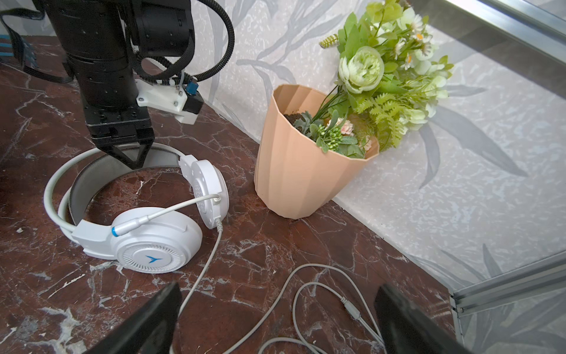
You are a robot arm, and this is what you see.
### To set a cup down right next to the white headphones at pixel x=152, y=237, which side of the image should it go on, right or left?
left

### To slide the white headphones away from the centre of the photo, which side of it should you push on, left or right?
right

